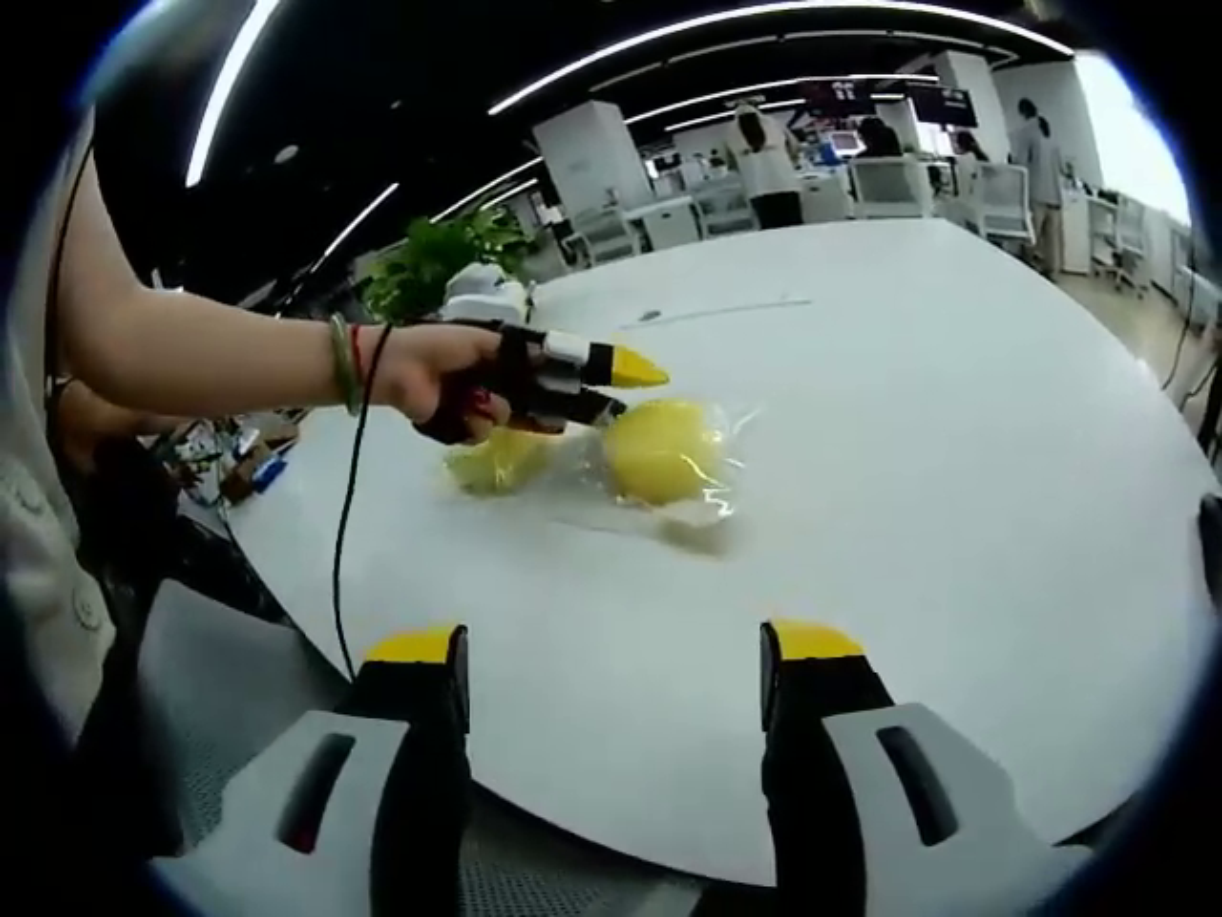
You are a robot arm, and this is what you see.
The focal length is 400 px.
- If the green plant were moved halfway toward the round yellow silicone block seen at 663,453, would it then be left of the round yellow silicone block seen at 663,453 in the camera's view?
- Yes
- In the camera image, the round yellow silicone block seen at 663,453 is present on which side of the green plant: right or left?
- Right
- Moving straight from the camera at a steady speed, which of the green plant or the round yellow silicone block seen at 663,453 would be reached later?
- The green plant
